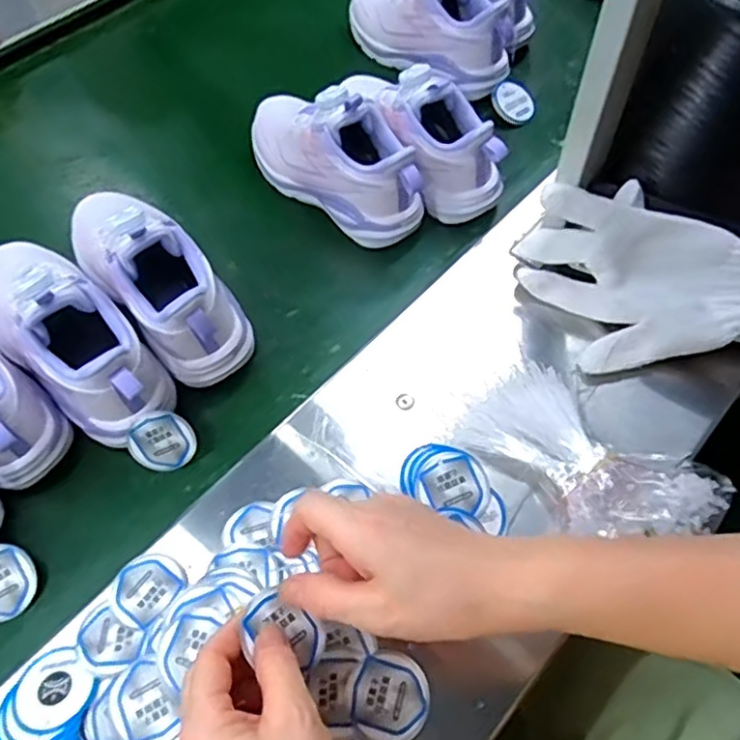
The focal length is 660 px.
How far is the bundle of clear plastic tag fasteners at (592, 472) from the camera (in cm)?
44.9
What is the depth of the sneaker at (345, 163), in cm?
59.7
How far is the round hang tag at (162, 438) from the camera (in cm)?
48.6
